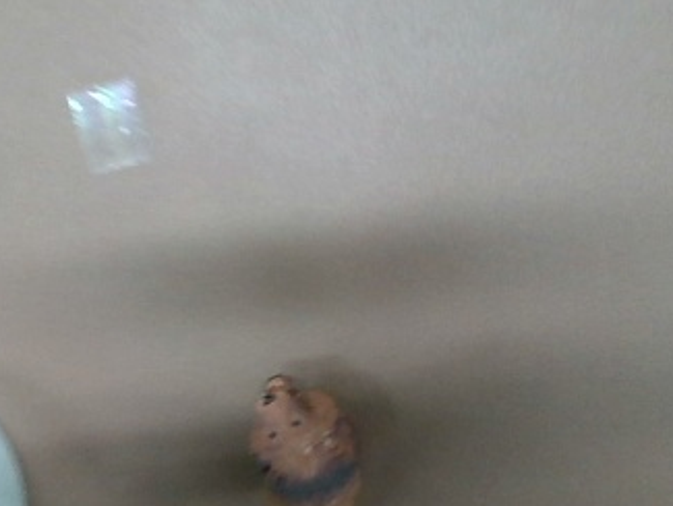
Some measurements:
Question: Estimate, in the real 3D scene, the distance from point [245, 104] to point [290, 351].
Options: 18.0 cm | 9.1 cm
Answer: 9.1 cm

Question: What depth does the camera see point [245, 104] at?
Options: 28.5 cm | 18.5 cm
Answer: 28.5 cm

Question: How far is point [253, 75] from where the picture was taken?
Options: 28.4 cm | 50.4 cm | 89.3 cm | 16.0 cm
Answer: 28.4 cm

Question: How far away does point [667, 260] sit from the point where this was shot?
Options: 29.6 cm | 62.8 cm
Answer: 29.6 cm

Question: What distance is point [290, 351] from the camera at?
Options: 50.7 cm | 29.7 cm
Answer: 29.7 cm

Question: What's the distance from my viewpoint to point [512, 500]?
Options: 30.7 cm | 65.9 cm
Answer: 30.7 cm

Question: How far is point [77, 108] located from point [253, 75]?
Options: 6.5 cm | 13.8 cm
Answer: 6.5 cm

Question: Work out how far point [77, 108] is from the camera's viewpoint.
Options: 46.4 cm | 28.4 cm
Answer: 28.4 cm

